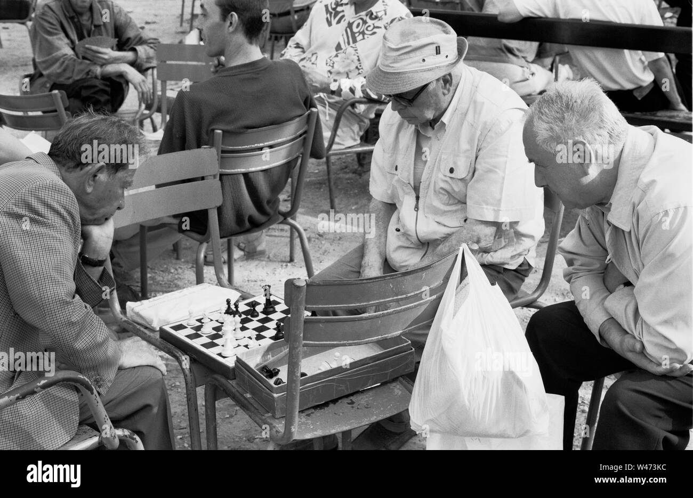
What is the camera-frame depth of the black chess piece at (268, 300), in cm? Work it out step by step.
Edge pixels: (269, 284), (269, 314)
True size across the view ≈ 10.6 cm
Apparent size = 314 - 284 = 30 px
Focal length ≈ 770 px
Depth = focal length * true size / apparent size = 770 * 10.6 / 30 = 272.1 cm
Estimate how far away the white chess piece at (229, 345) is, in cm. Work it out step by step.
Edge pixels: (230, 333), (227, 357)
True size across the view ≈ 7.6 cm
Apparent size = sqrt((230 - 227)^2 + (357 - 333)^2) = 24 px
Depth = focal length * true size / apparent size = 770 * 7.6 / 24 = 243.8 cm
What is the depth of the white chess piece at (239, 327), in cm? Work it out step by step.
Edge pixels: (235, 315), (241, 338)
True size across the view ≈ 7.9 cm
Apparent size = sqrt((241 - 235)^2 + (338 - 315)^2) = 24 px
Depth = focal length * true size / apparent size = 770 * 7.9 / 24 = 253.5 cm
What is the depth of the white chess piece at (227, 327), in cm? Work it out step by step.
Edge pixels: (227, 314), (225, 336)
True size across the view ≈ 7.3 cm
Apparent size = sqrt((227 - 225)^2 + (336 - 314)^2) = 22 px
Depth = focal length * true size / apparent size = 770 * 7.3 / 22 = 255.5 cm
